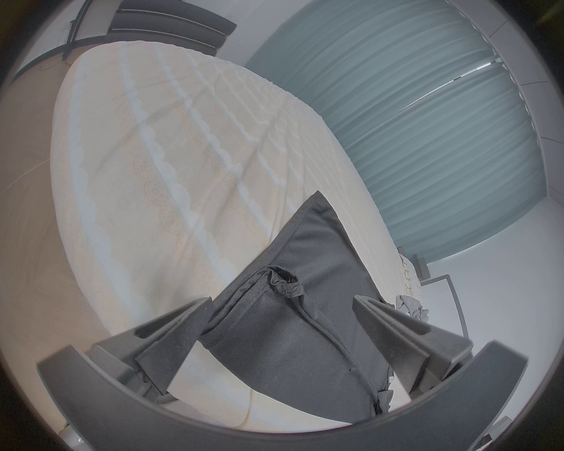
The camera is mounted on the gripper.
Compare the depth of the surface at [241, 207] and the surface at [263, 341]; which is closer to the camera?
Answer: Should be the surface at [263, 341].
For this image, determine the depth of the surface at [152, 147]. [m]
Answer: 0.115 m, roughly.
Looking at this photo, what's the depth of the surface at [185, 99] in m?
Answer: The camera is 0.162 m from the surface at [185, 99].
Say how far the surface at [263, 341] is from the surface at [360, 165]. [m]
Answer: roughly 1.643 m
